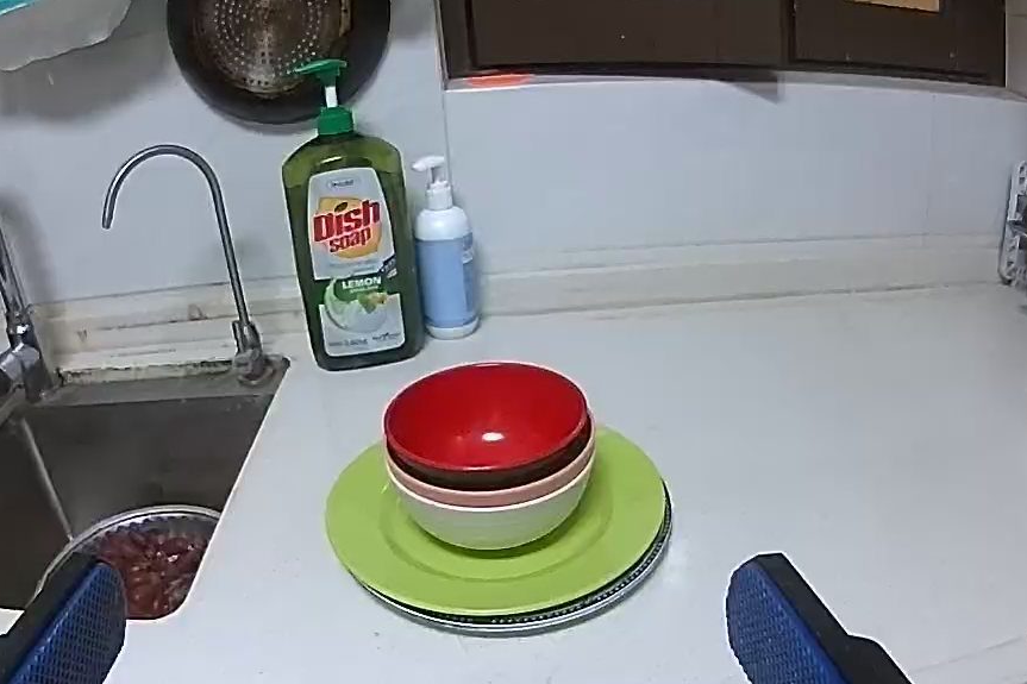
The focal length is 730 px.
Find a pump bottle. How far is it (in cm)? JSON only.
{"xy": [444, 257], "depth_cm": 72.0}
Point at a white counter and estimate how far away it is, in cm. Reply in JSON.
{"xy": [852, 447], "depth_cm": 50.3}
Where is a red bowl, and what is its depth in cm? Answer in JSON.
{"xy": [486, 420], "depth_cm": 47.8}
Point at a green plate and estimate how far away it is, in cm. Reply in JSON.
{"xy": [620, 513], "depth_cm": 44.7}
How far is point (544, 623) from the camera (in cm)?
37.3
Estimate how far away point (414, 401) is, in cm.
46.8
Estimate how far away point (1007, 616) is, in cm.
31.6
